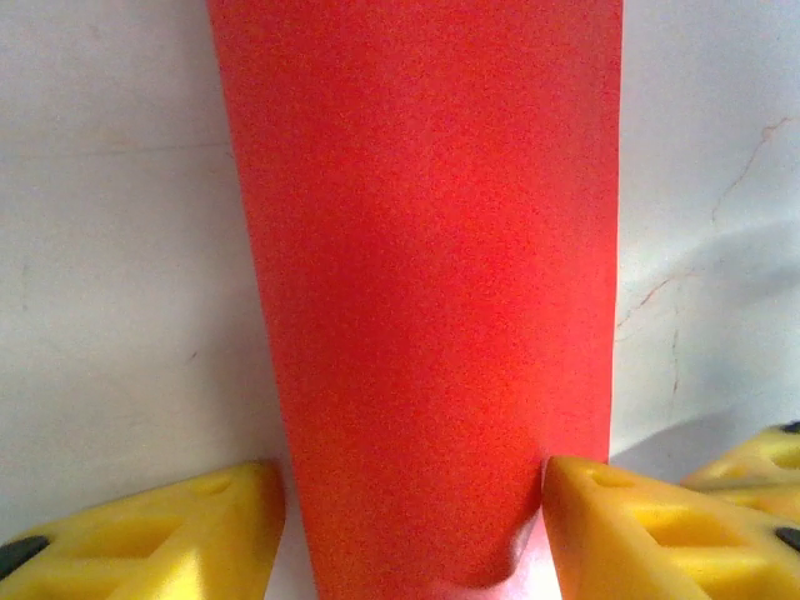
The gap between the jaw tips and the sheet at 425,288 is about 39 millimetres.
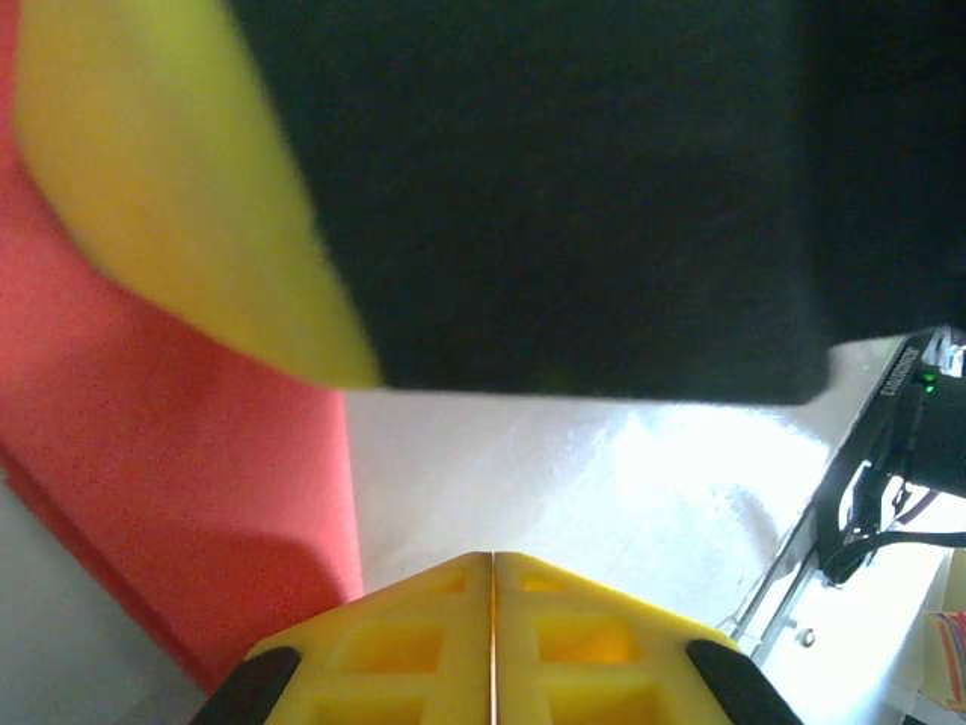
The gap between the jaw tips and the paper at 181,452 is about 50 millimetres.
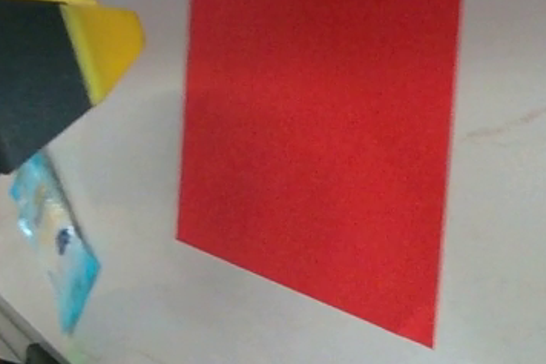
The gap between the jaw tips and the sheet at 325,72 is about 194 millimetres.
